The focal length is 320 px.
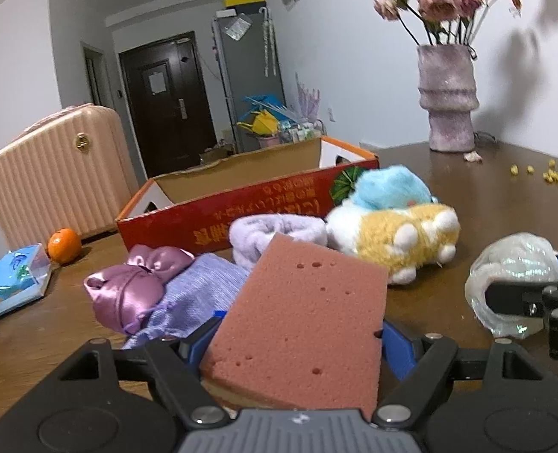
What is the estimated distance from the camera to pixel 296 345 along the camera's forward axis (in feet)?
0.400

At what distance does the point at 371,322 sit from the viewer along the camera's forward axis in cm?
13.7

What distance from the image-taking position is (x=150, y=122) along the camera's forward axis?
4.410 metres

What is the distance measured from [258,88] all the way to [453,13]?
2782mm

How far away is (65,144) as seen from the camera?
46.0 cm

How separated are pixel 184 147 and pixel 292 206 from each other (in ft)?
15.446

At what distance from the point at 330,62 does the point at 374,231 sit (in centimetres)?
178.1

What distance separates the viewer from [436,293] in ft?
0.779

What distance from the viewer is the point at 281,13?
228.9 centimetres

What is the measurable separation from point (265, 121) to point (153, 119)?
2.595m

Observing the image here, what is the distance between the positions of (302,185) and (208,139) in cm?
467.9

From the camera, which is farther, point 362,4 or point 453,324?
point 362,4

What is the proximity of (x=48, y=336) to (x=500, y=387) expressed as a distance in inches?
15.70

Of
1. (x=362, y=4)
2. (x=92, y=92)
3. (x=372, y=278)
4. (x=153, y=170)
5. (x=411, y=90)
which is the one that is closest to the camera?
(x=372, y=278)

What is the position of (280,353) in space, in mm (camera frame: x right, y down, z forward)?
(0, 49, 118)

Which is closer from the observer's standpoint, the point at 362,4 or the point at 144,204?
the point at 144,204

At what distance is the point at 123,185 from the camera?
0.543 meters

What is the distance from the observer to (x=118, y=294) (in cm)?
23.5

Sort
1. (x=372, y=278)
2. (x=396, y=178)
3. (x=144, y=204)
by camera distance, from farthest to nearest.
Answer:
(x=144, y=204) → (x=396, y=178) → (x=372, y=278)

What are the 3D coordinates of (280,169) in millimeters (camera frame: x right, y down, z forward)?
(2, -107, 594)

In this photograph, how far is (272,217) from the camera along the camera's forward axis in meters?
0.313

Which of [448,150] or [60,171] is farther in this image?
[448,150]

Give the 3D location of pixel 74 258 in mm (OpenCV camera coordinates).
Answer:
(-360, 50, 478)
